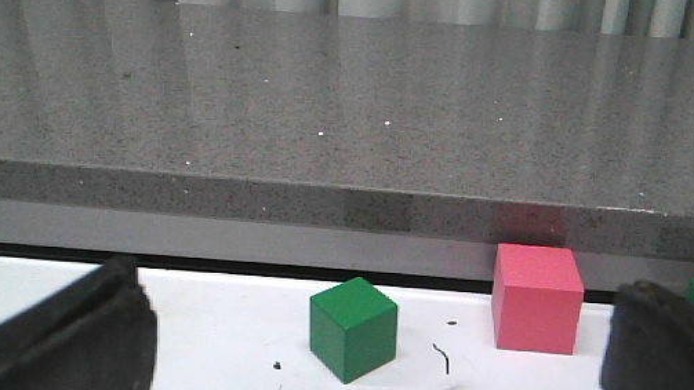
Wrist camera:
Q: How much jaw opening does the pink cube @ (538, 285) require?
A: 2.7 in.
